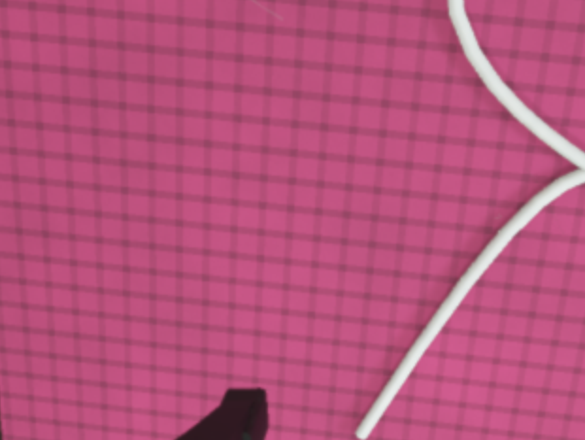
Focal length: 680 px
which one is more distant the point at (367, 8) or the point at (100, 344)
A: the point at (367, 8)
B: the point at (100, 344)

B

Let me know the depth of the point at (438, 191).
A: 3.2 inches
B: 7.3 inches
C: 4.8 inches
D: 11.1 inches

D

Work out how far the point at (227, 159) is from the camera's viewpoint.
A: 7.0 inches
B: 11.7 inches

B

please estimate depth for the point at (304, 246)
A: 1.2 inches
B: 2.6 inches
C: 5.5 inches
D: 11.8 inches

D

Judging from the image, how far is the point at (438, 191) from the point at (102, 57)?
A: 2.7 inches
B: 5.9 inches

B

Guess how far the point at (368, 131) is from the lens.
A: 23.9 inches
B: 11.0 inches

B

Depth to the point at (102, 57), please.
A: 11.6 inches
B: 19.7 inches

A

